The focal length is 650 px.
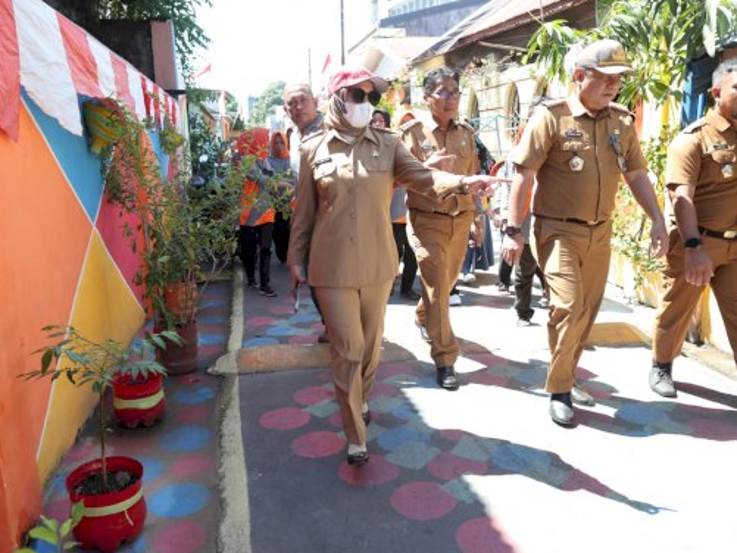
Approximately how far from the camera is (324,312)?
10.7 ft

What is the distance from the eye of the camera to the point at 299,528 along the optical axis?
9.15 feet

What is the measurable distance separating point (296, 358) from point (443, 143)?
1891mm

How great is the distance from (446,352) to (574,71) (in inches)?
74.4

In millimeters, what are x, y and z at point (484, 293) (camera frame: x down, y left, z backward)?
(186, -1271, -7180)

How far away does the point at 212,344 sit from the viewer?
5548 mm

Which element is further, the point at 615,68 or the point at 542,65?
the point at 542,65

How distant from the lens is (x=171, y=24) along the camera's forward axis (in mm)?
8901

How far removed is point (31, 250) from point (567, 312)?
2.72 metres

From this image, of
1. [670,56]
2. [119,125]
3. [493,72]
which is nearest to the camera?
[119,125]

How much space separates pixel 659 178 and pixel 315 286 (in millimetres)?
3822

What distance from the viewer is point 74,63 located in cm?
348

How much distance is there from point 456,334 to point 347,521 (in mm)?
2902

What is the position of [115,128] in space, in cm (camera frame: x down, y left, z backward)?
(-94, 160, -409)

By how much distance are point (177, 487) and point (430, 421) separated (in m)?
1.48

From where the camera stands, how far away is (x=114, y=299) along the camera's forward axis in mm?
4730

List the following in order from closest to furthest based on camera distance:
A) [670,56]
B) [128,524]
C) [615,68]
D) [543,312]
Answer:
[128,524] < [615,68] < [670,56] < [543,312]

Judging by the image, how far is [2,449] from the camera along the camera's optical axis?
7.77 ft

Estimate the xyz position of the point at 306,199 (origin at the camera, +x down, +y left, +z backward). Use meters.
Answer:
(-0.39, 0.32, -3.31)

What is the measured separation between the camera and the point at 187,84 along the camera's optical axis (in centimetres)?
1304

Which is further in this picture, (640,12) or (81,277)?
(640,12)

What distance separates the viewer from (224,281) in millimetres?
8244

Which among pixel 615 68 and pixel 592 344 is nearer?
pixel 615 68
